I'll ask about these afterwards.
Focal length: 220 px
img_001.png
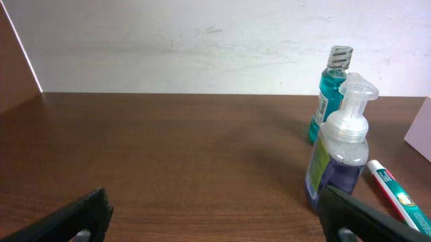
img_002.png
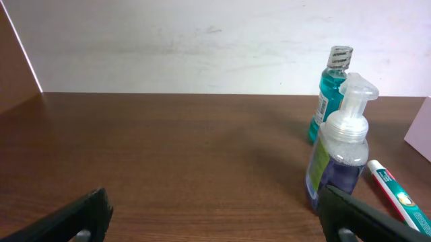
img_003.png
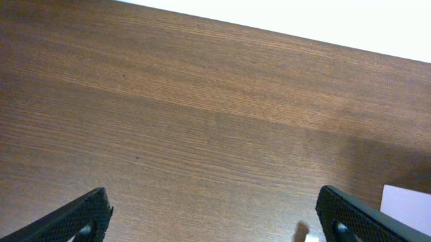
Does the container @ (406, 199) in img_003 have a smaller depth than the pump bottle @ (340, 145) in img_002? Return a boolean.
False
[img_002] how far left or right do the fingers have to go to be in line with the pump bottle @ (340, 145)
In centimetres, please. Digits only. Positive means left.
-13.5
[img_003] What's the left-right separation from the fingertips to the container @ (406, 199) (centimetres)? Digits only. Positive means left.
-26.4
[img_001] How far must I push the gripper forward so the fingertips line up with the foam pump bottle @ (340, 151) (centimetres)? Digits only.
12.5
